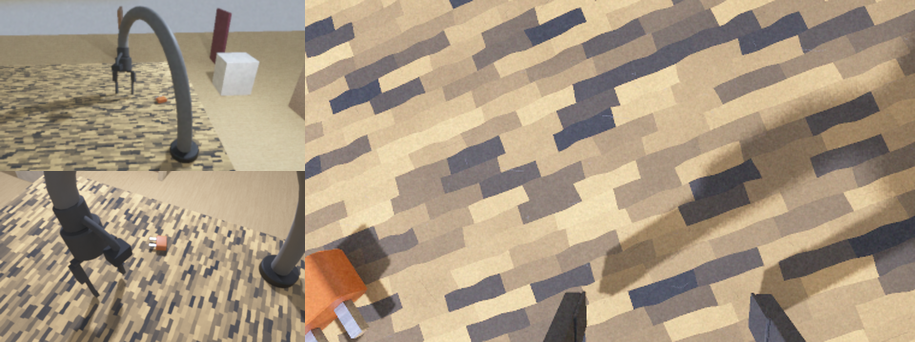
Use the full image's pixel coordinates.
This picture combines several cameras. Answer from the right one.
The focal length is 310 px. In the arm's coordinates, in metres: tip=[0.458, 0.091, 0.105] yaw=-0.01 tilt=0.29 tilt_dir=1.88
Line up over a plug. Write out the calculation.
Plug: at (326, 299)
Where the gripper would land: (668, 301)
Gap right in the image ≈ -0.157 m
Gap up in the image ≈ 0.000 m
Image right, in the arm's axes = (cos(yaw), sin(yaw)) = (cos(-0.01), sin(-0.01)) = (1.000, -0.010)
Image up, in the arm's axes = (-sin(yaw), cos(yaw)) = (0.010, 1.000)
Move = gap right × image right + gap up × image up = -0.157 × (1.000, -0.010) + 0.000 × (0.010, 1.000) = (-0.157, 0.002) m
Target = tip + move = (0.458, 0.091) + (-0.157, 0.002) = (0.301, 0.093) m
Distance to move = √((-0.157)² + 0.002²) = 0.157 m
Lined up already (within 0.02 m)? 0.157 ≥ 0.02, so no
